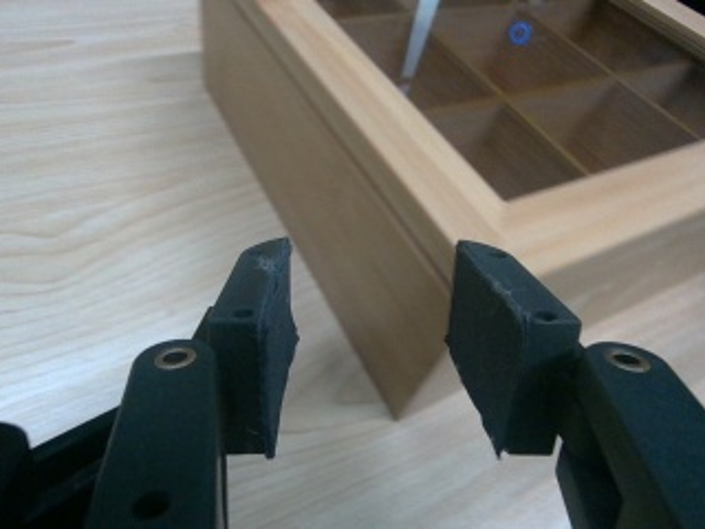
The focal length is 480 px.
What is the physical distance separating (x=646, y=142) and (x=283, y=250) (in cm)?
20.0

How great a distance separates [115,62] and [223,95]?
8.7 cm

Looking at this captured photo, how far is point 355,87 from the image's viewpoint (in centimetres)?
15.7

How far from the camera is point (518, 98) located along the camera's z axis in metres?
0.20

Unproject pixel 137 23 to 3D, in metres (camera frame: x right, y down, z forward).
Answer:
(-0.147, -0.165, 0.318)

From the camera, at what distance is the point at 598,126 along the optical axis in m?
0.23

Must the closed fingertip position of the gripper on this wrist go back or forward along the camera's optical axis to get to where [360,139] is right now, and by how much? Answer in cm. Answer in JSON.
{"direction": "forward", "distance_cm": 3.2}

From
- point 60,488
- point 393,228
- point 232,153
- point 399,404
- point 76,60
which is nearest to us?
point 60,488

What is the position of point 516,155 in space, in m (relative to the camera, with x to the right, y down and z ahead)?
(0.066, -0.044, 0.196)

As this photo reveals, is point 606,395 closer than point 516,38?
Yes

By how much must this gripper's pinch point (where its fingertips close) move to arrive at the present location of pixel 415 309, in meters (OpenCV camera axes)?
(0.015, 0.006, 0.032)

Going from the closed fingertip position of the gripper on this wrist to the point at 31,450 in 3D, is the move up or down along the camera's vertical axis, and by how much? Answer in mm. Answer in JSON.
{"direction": "down", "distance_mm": 17}

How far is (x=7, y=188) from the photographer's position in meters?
0.21

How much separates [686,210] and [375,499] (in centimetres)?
13.5

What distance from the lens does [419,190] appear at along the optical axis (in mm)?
131

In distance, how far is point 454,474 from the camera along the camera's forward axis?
173 mm

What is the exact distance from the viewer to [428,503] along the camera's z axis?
0.543ft

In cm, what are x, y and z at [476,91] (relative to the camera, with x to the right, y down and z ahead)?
(5.3, -7.3, 20.5)

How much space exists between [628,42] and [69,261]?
1.024 feet

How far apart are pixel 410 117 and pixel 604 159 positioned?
5.43 inches

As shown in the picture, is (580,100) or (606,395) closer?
(606,395)

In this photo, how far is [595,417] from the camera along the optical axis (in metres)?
0.07

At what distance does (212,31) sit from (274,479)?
21.7 cm

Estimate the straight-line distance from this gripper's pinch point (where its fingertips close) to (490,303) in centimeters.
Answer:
3.5

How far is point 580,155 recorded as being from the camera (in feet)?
0.81

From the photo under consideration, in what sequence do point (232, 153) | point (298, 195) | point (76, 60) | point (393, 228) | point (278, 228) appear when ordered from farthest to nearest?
1. point (76, 60)
2. point (232, 153)
3. point (278, 228)
4. point (298, 195)
5. point (393, 228)

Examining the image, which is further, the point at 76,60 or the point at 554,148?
the point at 76,60
